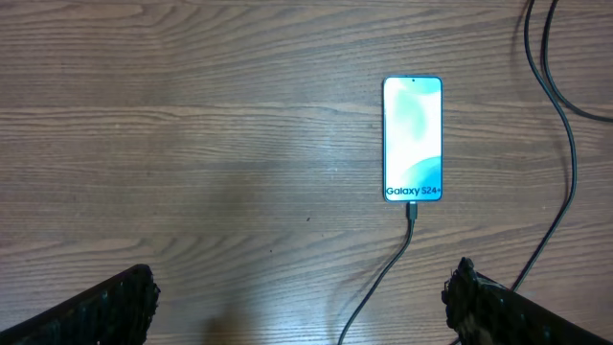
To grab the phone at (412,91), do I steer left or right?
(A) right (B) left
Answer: (A)
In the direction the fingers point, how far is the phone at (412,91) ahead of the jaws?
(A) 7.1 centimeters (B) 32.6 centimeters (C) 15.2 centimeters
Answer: (B)
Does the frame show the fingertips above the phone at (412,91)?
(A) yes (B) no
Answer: (B)
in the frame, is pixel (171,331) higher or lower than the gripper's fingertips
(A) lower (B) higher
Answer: (A)
